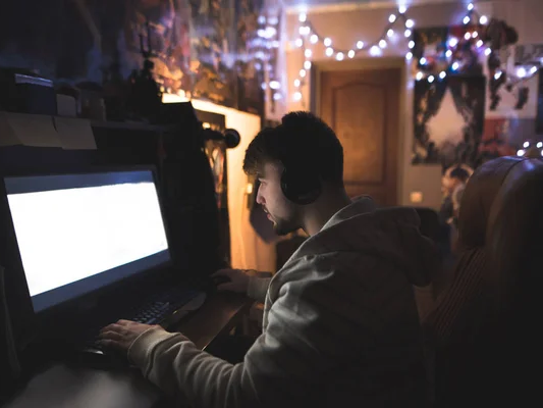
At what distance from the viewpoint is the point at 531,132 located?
3228 mm

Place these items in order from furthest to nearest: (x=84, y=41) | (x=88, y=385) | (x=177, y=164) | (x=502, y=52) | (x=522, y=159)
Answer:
(x=502, y=52) > (x=177, y=164) > (x=84, y=41) > (x=522, y=159) > (x=88, y=385)

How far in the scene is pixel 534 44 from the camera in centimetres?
314

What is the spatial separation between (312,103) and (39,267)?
313 cm

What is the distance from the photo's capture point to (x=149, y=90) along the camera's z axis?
143 centimetres

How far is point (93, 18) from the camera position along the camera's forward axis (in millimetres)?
1334

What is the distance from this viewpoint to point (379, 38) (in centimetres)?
345

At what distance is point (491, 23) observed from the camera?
126 inches

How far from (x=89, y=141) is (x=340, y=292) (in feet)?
2.45

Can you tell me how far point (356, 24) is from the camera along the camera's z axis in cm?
349

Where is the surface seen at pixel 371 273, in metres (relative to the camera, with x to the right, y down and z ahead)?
(0.18, 0.13, 0.72)

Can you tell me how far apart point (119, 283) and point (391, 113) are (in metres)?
3.08

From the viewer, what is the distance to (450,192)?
134 inches

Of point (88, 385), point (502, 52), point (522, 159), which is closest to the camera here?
point (88, 385)

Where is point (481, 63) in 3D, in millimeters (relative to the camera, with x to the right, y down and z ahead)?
(1704, -1137, 3239)

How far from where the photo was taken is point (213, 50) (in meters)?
2.23

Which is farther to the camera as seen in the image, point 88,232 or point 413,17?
point 413,17

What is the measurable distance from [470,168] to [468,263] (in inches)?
103

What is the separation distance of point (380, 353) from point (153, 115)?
109 cm

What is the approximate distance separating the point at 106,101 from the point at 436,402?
130 cm

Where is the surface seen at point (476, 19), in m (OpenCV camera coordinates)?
(1.65, -1.48, 3.22)

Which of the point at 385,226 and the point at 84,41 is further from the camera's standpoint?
the point at 84,41
